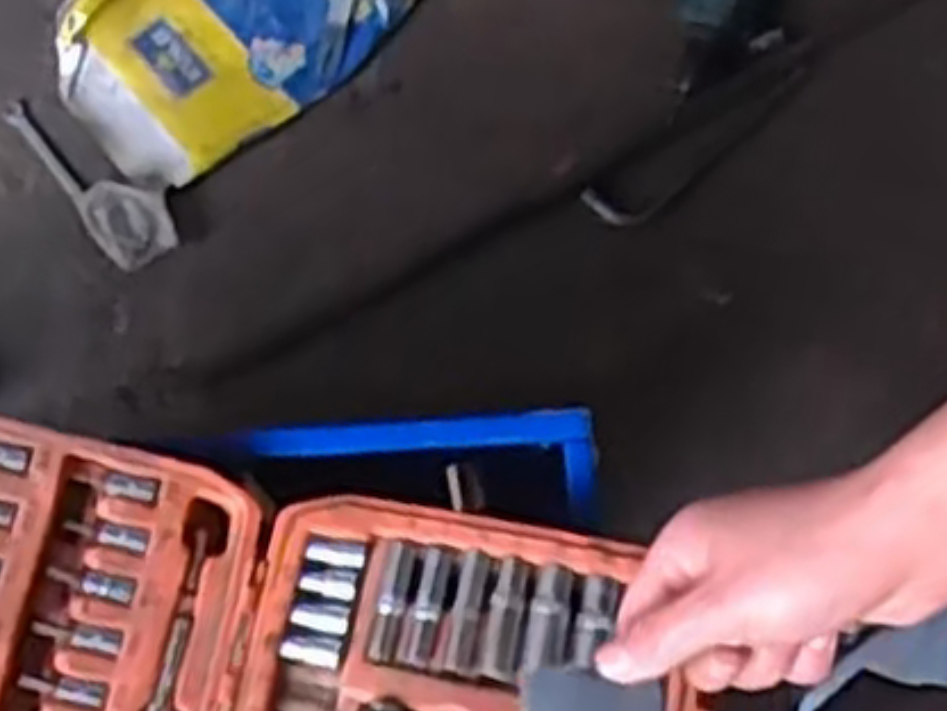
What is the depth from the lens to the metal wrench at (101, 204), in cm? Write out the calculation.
Opposite edges: (17, 101), (140, 270)
Actual size across the view ≈ 18.9 cm
Apparent size = √((140 − 17)² + (270 − 101)²) = 209 px
Focal length ≈ 1540 px
Depth = focal length × actual size ÷ apparent size = 1540 × 18.9 ÷ 209 = 139.3 cm
